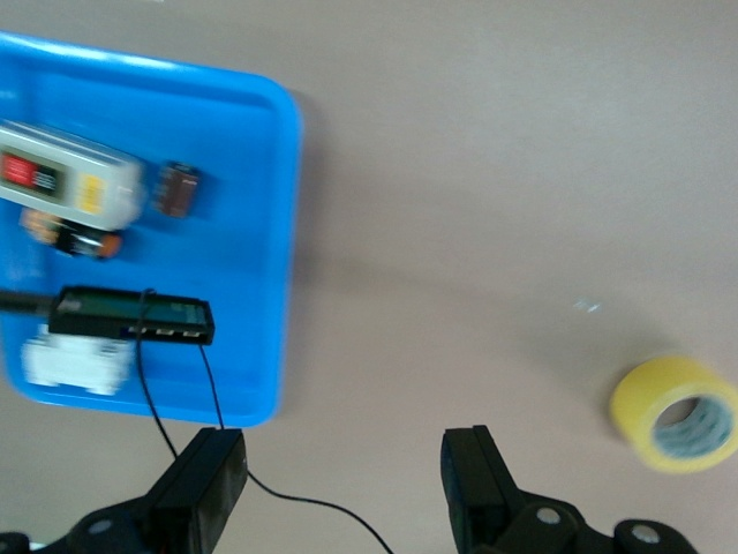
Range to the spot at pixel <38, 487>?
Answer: roughly 52.6 cm
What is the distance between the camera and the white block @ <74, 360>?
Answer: roughly 42.0 cm
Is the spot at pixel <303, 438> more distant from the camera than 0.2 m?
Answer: yes
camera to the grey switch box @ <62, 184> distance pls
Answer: roughly 34.8 cm
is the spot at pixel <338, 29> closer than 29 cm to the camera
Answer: no
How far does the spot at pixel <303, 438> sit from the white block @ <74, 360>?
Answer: roughly 24.2 cm
